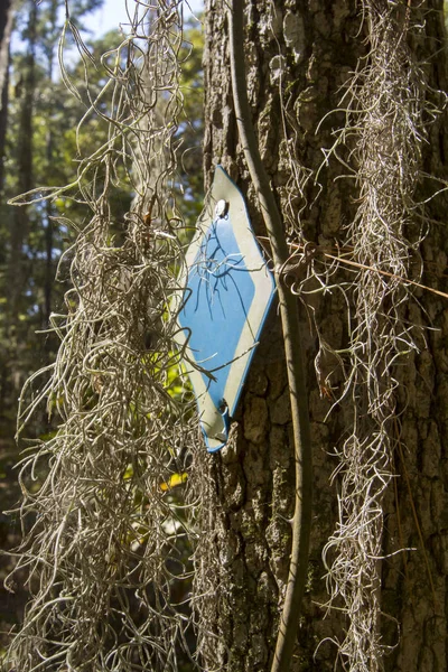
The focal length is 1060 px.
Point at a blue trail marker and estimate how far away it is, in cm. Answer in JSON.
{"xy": [221, 307], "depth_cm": 55.0}
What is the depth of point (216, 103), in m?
0.582
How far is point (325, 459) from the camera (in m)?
0.530
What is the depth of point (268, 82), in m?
0.555
